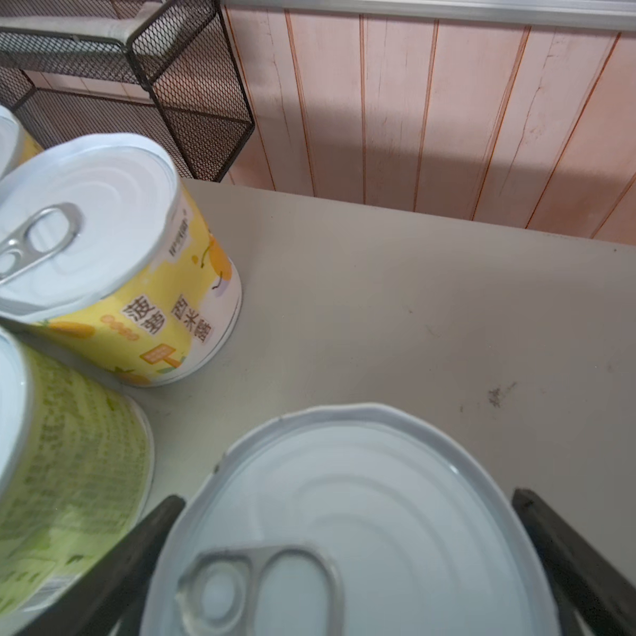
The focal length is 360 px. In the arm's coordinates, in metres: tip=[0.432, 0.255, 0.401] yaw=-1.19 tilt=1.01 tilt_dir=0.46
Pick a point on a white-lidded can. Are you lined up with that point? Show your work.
White-lidded can: pixel (93, 257)
Spot straight below the gripper: (349, 519)
Offset right in the image ≈ -0.075 m
Offset up in the image ≈ 0.067 m
Image right, in the arm's axes = (cos(yaw), sin(yaw)) = (cos(-1.19), sin(-1.19)) = (0.372, -0.928)
Image up, in the arm's axes = (-sin(yaw), cos(yaw)) = (0.928, 0.372)
Move = offset right · image right + offset up · image up = -0.075 · (0.372, -0.928) + 0.067 · (0.928, 0.372) = (0.034, 0.095) m
Goal = tip + move = (0.432, 0.255) + (0.034, 0.095) = (0.466, 0.350) m
Length of the move = √(0.034² + 0.095²) = 0.101 m
Lined up (within 0.02 m)? 0.101 ≥ 0.02, so no
